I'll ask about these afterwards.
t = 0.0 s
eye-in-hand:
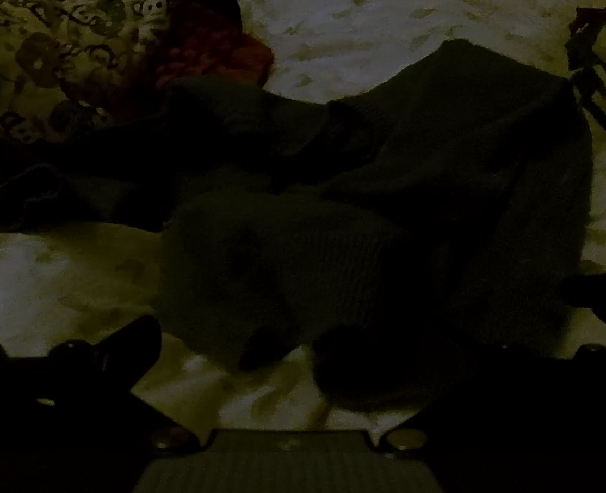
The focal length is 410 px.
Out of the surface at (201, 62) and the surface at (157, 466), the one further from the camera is the surface at (201, 62).
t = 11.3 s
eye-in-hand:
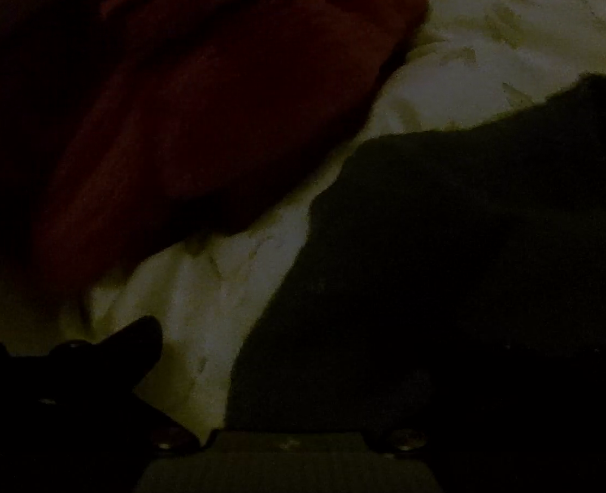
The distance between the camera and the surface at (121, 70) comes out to 16.1 cm.
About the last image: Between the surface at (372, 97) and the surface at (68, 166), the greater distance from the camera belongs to the surface at (372, 97).
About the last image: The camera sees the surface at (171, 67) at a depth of 15.8 cm.
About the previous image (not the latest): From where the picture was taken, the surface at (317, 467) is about 5.9 cm away.
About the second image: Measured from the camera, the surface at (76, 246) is 17.6 cm away.
